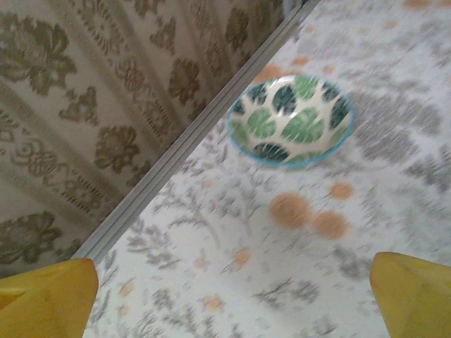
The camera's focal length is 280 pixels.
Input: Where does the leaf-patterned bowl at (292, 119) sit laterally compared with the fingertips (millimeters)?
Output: 73 mm right or so.
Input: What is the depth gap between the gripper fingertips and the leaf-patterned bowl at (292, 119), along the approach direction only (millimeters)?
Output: Still 246 mm.
